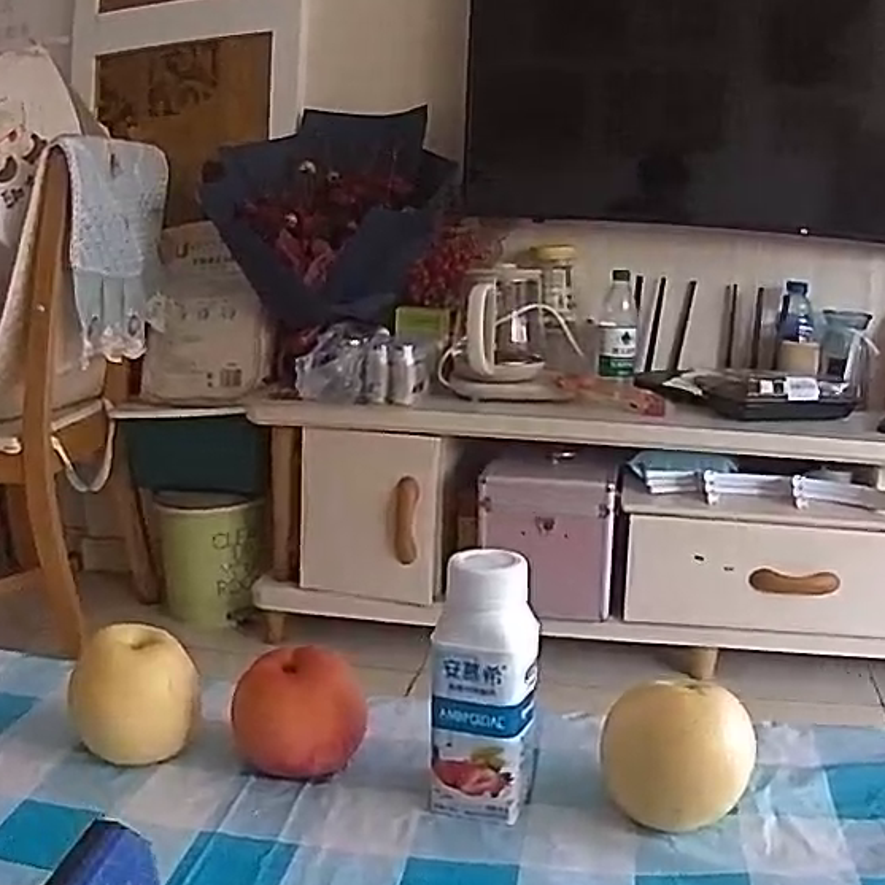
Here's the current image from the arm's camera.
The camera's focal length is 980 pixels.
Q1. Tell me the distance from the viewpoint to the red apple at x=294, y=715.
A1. 20.0 in.

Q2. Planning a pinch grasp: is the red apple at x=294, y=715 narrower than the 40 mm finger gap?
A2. No.

